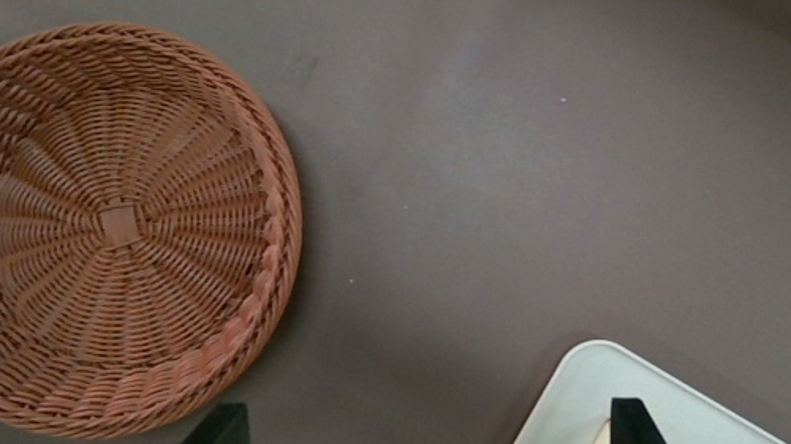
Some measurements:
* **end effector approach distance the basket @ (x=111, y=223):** 12.3 in
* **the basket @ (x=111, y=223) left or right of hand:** left
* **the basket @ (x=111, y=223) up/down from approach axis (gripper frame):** down 1.2 in
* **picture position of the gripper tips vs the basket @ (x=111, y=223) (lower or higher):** lower
